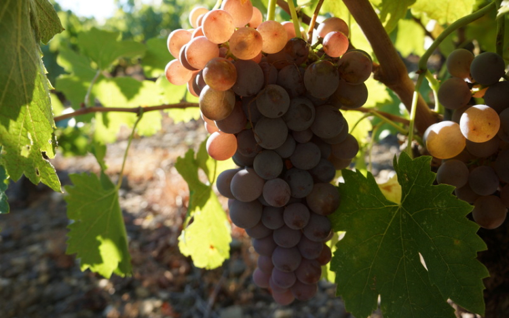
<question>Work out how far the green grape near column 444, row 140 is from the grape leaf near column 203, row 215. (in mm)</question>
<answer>136 millimetres</answer>
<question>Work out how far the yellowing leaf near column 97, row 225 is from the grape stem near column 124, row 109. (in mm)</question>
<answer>71 millimetres</answer>
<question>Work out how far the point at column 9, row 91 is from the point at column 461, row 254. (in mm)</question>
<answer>185 millimetres</answer>
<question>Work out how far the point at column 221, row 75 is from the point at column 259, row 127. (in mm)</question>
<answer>26 millimetres</answer>
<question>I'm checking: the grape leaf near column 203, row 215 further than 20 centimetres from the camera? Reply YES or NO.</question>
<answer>YES</answer>
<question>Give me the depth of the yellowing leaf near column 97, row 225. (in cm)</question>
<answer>29.4 centimetres</answer>
